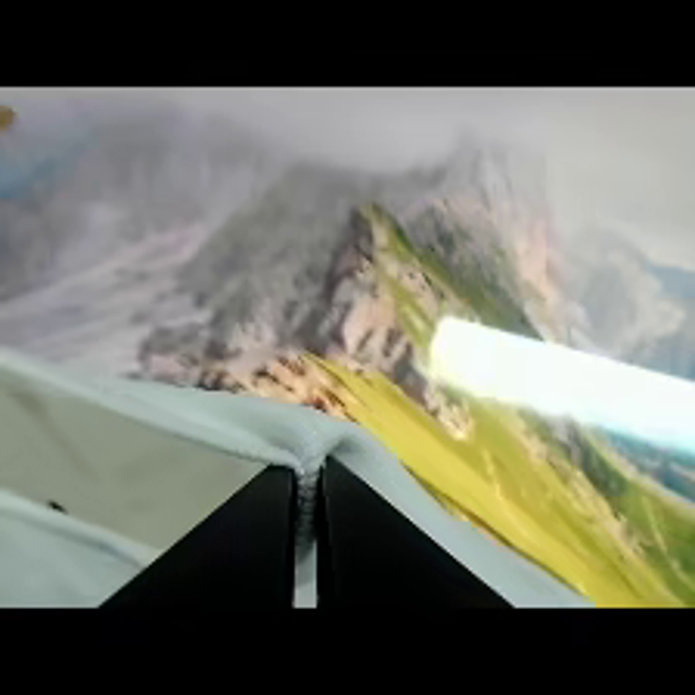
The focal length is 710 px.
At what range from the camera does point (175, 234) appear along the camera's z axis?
27.41 inches

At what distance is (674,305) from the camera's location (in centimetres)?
61.1

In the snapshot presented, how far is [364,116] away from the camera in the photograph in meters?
0.704

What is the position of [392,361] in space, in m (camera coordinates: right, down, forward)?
(0.080, -0.019, 0.624)

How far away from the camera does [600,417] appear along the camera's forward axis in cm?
58.9

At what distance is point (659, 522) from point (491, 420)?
0.485 ft

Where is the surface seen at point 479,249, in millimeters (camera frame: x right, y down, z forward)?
(163, -123, 650)

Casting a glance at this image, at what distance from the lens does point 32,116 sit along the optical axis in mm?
772

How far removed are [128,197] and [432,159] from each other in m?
0.304

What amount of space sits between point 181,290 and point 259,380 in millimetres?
122

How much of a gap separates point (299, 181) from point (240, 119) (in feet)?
0.332

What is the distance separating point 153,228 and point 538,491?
435 mm

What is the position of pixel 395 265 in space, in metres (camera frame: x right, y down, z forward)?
(0.087, -0.109, 0.654)

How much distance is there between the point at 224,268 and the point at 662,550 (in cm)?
44.2

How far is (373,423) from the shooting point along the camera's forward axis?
24.02 inches

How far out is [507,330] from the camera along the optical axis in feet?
2.041

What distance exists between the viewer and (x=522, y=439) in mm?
590

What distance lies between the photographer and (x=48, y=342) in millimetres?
673
